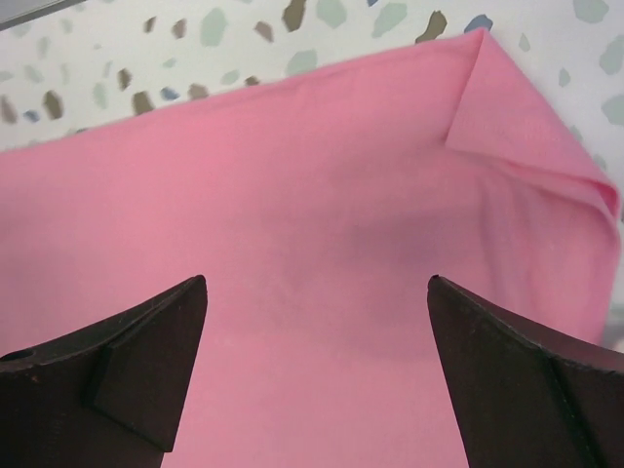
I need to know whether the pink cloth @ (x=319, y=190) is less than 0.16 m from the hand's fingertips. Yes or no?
yes
